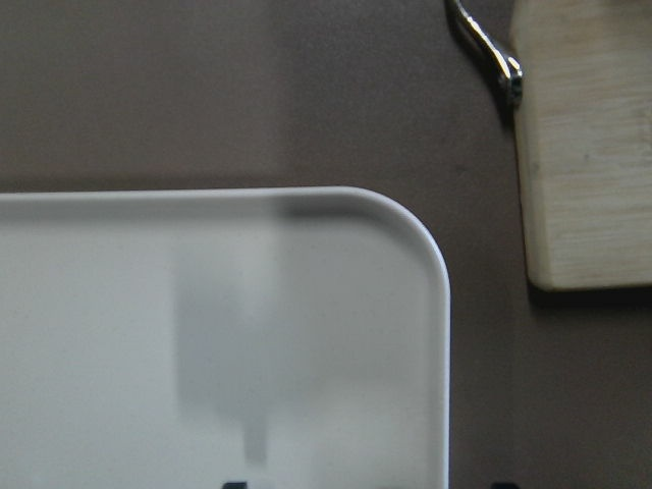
[request] The point at 25,80 to the point at 523,56, how far in inches? Roughly is fine.
[reply] 7 inches
[request] How far does the camera sit from the point at 8,319 in inches? Roughly is fine.
[reply] 7 inches
[request] What is the distance between the camera and the point at 63,62 in inches? Roughly is fine.
[reply] 7 inches
[request] farther from camera: the point at 138,191 or the point at 523,56?
[reply] the point at 138,191
[request] What is the depth value of the point at 25,80 in inches? Roughly is fine.
[reply] 7 inches
[request] Report the depth value at the point at 526,80. [inches] Roughly is fine.
[reply] 6 inches
[request] What's the camera's distance to the point at 155,260 in inches? Roughly is fine.
[reply] 7 inches
